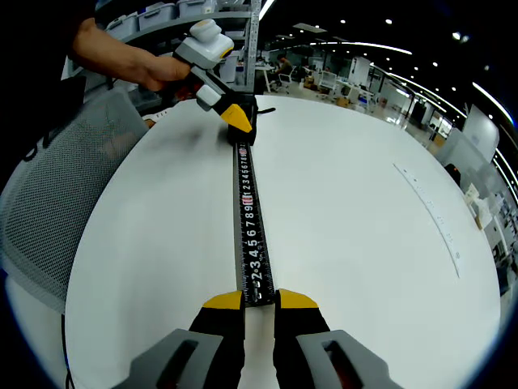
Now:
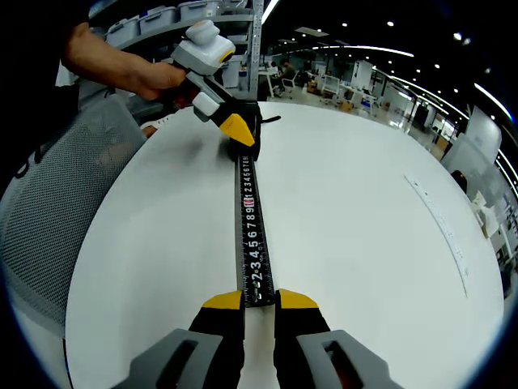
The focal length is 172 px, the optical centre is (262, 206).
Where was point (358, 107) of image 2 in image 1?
[354, 103]
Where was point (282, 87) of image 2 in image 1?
[278, 82]
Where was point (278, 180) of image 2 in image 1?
[272, 164]
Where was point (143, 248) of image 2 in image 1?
[147, 224]
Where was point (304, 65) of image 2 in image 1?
[302, 60]
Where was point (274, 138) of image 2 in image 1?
[271, 130]
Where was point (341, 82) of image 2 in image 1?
[338, 78]
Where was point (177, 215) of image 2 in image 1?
[179, 194]
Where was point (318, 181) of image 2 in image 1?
[310, 166]
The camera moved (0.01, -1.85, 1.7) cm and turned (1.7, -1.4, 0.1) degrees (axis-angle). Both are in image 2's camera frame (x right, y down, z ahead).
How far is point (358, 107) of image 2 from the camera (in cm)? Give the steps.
Match in image 1: (354, 103)
Lens distortion: too large to triangulate
Estimated depth ≈ 354.2 cm
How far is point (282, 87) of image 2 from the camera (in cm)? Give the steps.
Match in image 1: (278, 82)
Lens distortion: too large to triangulate
Estimated depth ≈ 365.8 cm
